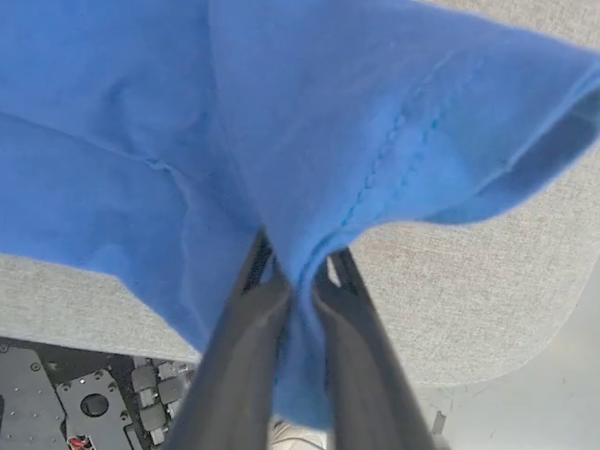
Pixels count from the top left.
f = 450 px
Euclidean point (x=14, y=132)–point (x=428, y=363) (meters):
0.229
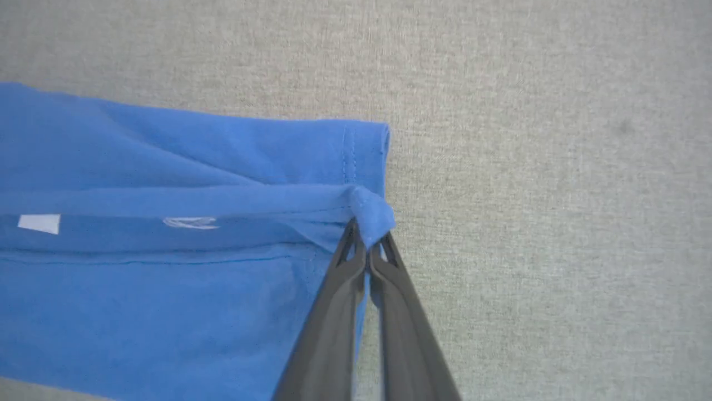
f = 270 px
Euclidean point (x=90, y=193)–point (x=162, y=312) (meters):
0.066
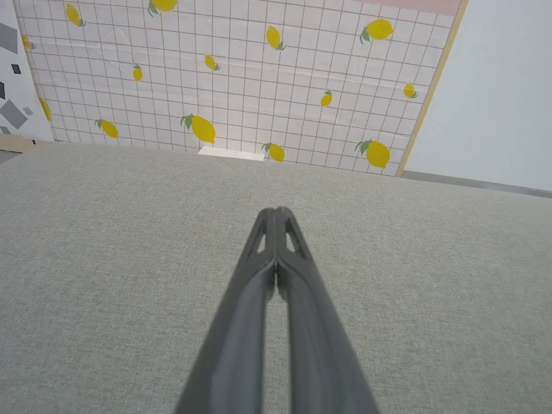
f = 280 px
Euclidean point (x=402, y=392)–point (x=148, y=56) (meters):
0.975
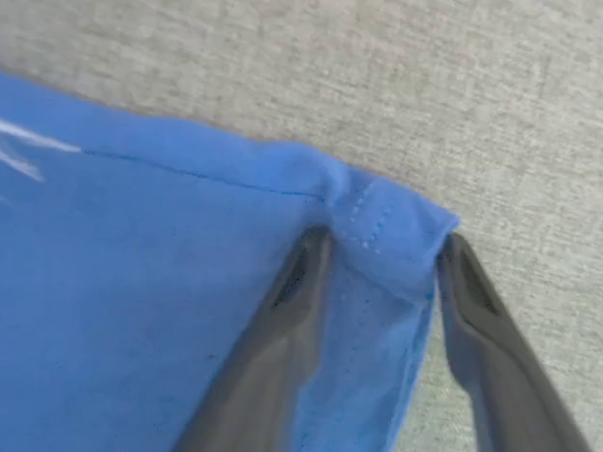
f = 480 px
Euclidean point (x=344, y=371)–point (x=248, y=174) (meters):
0.045
